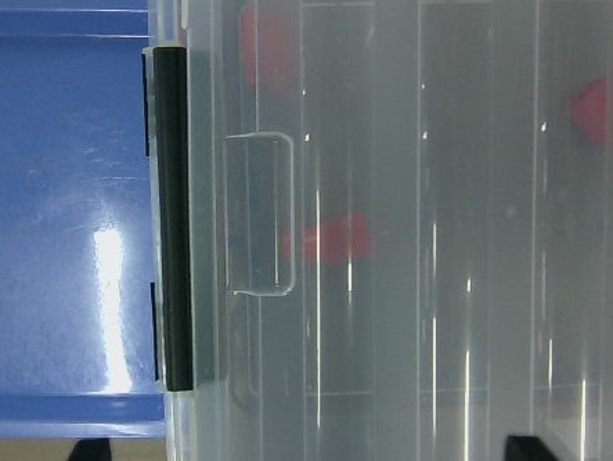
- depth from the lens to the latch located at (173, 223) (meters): 0.323
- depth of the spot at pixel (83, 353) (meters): 0.501
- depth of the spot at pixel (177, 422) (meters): 0.335
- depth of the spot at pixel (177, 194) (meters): 0.322
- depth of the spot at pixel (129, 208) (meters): 0.492
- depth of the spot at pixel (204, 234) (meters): 0.327
